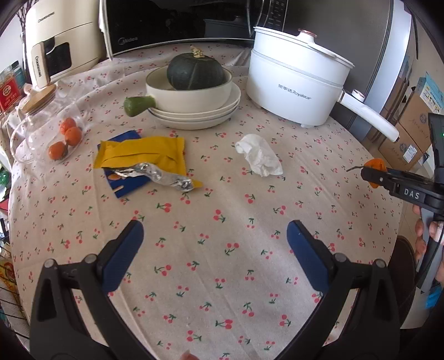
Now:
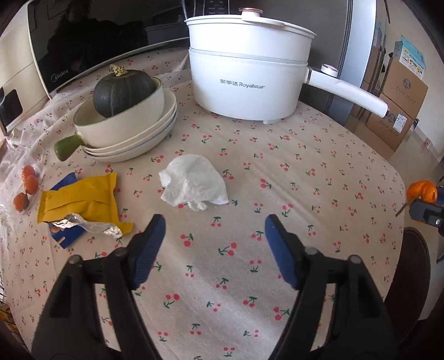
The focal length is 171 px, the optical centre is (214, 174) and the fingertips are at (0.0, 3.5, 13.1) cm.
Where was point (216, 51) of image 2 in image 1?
[281, 61]
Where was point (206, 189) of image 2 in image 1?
[272, 159]
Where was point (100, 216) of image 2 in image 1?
[170, 170]
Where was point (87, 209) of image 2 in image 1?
[160, 162]
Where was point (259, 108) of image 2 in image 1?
[302, 114]
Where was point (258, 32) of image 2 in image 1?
[315, 56]
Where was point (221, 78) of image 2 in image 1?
[280, 84]
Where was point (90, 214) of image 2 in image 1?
[163, 166]
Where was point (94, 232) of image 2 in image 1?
[163, 183]
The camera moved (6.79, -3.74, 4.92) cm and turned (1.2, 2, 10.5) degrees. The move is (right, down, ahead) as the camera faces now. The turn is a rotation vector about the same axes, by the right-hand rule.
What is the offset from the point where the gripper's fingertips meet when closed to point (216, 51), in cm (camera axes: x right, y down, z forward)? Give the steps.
In image 1: (281, 61)
Lens distortion: too large to triangulate
Depth by eye: about 19.5 cm
Right of the camera: about 0.3 cm
Down from the camera: about -17.3 cm
From the fingertips = (right, down, depth) - fingertips = (0.3, -17.3, 19.5) - (0.0, 3.5, 13.1) = (0.3, -20.8, 6.4) cm
Would closing now pinch that exact spot? no
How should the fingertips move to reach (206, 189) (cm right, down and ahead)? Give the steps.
In image 1: (272, 159)
Lens distortion: small
Without the rotation = (272, 159) rotated by (-1.2, -2, -10.5) degrees = (262, 153)
Parallax in x = 262 - 206 = 56 px
Pixels from centre = 262 - 214 = 48 px
Depth = (focal length * move right - pixels from centre * move ahead) / parallax = (171 * 6.79 - 48 * 4.92) / 56 = (1161.09 - 236.16) / 56 = 924.93 / 56 = 16.5 cm
Right of the camera = (x - centre x) * depth / focal length = (206 - 214) * 16.5 / 171 = -0.8 cm
Down from the camera = (y - centre y) * depth / focal length = (189 - 174) * 16.5 / 171 = 1.4 cm
From the fingertips = (right, down, depth) - fingertips = (-0.8, 1.4, 16.5) - (0.0, 3.5, 13.1) = (-0.8, -2.1, 3.4) cm
Would closing now pinch that exact spot? no
